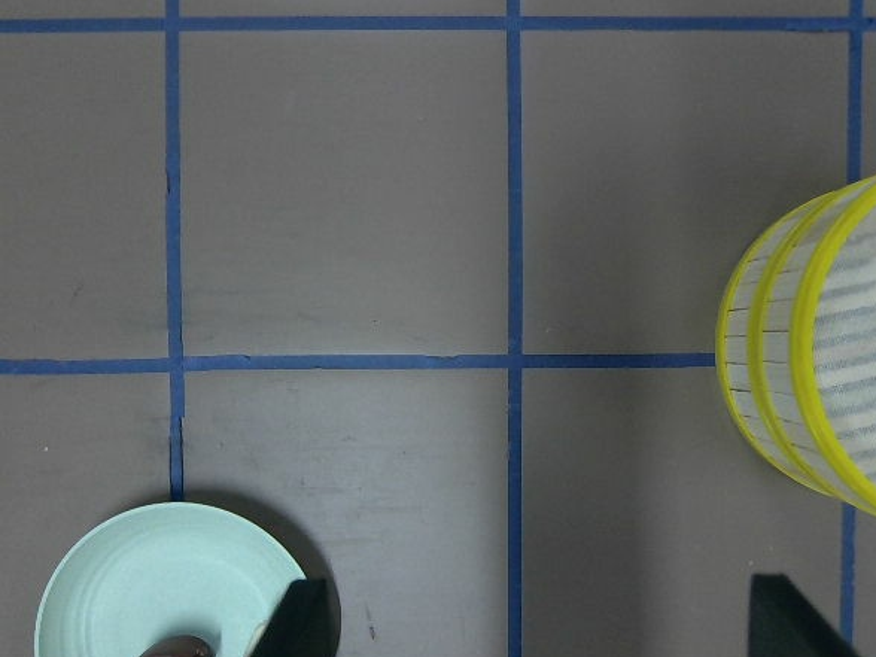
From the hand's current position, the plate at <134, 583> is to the left.
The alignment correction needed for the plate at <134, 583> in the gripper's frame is 25.9 cm left and 14.5 cm down.
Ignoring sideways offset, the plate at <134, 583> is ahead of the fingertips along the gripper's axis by 31.7 cm.
